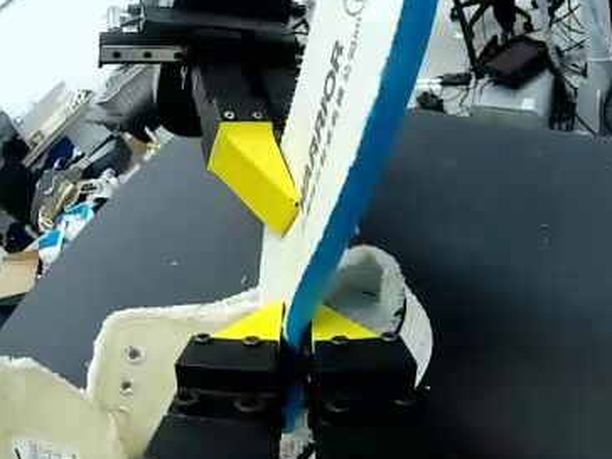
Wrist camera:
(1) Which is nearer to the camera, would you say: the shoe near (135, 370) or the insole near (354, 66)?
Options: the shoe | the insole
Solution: the insole
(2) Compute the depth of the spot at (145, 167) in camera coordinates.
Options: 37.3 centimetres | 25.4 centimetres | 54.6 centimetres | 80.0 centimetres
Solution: 54.6 centimetres
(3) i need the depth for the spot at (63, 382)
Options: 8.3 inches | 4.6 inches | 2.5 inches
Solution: 4.6 inches
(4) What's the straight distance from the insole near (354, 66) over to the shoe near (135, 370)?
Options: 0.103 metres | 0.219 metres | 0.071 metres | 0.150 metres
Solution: 0.150 metres
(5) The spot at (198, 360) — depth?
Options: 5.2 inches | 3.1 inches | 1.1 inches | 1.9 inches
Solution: 3.1 inches
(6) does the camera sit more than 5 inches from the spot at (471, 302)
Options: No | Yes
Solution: Yes
